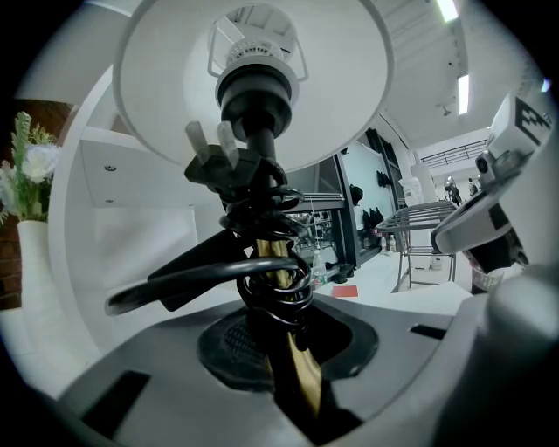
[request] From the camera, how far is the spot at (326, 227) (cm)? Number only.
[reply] 132.1
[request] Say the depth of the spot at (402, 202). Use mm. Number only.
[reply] 2094
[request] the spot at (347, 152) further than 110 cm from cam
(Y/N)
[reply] Y
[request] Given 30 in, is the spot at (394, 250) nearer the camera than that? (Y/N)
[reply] N
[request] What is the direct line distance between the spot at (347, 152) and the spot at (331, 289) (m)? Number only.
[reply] 1.579
